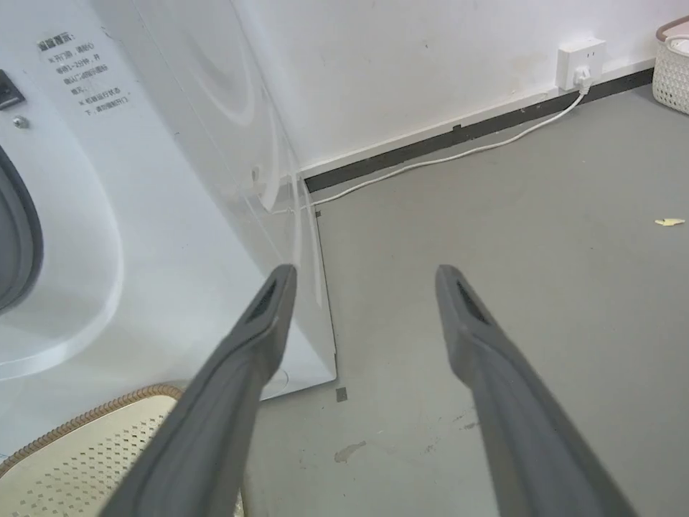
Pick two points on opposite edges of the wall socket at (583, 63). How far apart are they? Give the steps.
Physical size ≈ 10.7 cm
Opposite edges: (558, 63), (602, 63)
Size in pixels = 602 - 558 = 44 px
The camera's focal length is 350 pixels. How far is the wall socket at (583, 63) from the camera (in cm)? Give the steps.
Distance from the camera = focal length × physical size / size in pixels = 350 × 10.7 / 44 = 85.1 cm
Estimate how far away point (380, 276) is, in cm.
70.9
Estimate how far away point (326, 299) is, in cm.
68.0
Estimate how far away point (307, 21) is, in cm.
70.1
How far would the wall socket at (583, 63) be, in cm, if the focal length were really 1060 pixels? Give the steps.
Distance from the camera = focal length × physical size / size in pixels = 1060 × 10.7 / 44 = 257.8 cm
